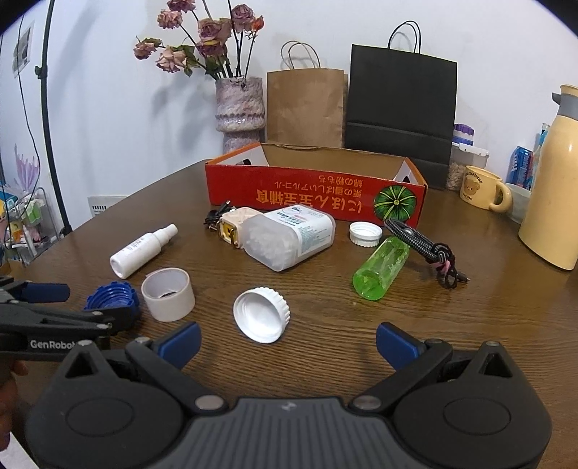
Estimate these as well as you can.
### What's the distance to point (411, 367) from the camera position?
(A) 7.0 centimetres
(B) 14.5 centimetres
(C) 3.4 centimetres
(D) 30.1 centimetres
(A) 7.0 centimetres

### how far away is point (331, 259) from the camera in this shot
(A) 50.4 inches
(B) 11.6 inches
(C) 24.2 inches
(B) 11.6 inches

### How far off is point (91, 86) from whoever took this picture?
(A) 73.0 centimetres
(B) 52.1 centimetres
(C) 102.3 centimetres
(A) 73.0 centimetres

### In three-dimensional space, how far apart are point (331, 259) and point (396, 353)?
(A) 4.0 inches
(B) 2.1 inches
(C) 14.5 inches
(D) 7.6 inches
(D) 7.6 inches

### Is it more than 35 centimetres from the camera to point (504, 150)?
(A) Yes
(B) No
(A) Yes

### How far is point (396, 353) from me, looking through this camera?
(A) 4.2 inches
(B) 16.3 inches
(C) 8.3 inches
(A) 4.2 inches

